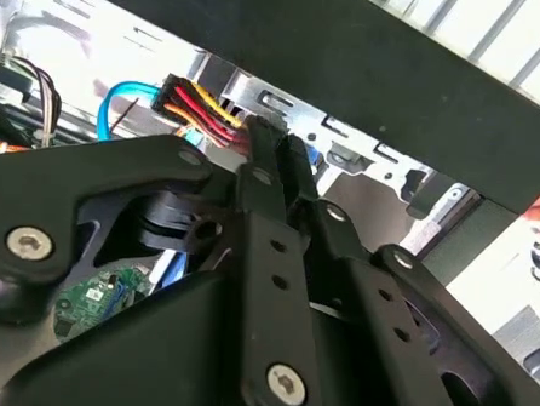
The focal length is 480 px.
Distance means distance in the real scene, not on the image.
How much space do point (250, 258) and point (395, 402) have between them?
0.032 meters

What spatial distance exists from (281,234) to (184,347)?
0.035 metres

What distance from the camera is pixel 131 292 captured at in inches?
15.05

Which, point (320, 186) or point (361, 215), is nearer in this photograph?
point (320, 186)

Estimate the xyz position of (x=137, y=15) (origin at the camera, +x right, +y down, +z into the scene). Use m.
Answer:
(-0.039, -0.055, 0.135)

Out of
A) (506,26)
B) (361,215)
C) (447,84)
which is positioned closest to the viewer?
(447,84)

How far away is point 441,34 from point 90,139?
0.253 meters

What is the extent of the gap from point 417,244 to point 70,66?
0.819 ft

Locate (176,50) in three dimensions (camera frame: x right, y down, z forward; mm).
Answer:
(-29, -47, 145)

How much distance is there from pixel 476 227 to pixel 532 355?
63.7 centimetres

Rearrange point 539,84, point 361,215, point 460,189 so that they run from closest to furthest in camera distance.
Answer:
point 460,189
point 361,215
point 539,84

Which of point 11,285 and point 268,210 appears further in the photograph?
point 268,210

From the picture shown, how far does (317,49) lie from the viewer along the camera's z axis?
5.68 inches

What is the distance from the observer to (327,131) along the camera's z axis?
0.544 ft

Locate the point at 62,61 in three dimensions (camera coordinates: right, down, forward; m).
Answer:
(-0.140, -0.096, 0.309)

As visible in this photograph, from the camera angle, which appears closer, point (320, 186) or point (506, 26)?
point (320, 186)

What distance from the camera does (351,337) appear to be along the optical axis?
0.300ft

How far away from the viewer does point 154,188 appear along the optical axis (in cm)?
10.3

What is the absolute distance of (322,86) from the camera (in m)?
0.151

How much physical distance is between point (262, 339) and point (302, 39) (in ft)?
0.329

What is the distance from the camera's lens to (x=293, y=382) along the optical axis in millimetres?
67

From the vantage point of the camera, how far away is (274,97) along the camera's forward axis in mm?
157

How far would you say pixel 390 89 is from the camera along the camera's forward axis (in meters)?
0.153
